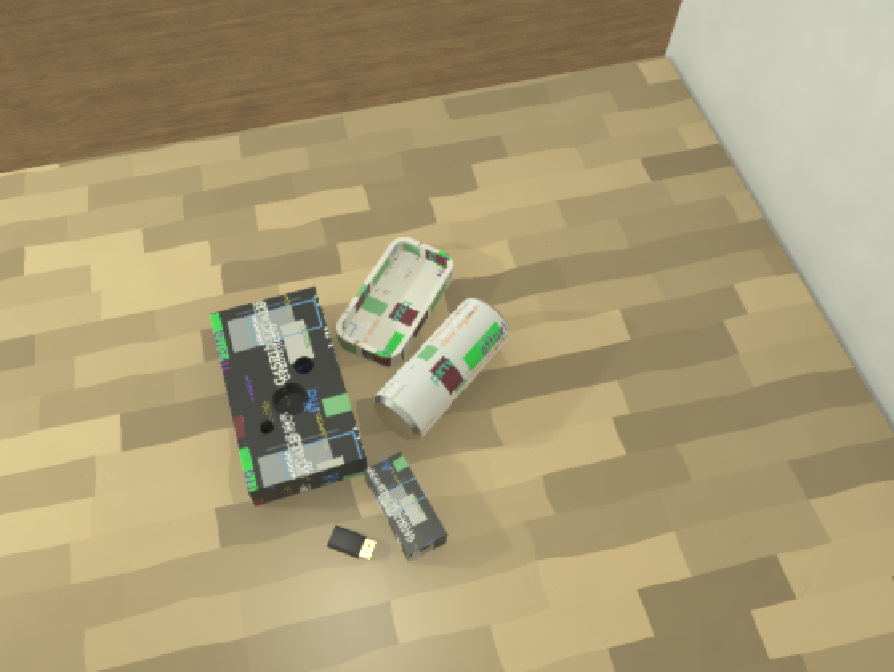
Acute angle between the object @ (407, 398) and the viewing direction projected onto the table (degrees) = 36°
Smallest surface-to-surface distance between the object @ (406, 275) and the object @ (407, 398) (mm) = 15 millimeters
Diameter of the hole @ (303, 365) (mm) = 18 millimeters
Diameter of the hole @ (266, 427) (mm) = 12 millimeters
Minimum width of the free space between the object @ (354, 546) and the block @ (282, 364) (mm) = 37 millimeters
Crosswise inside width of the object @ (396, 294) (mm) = 57 millimeters
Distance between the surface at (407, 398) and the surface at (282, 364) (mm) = 119 millimeters
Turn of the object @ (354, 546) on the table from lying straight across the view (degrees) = 19°
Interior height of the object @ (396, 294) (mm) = 17 millimeters
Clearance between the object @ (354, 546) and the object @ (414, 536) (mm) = 16 millimeters
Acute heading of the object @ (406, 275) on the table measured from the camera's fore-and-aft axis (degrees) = 24°
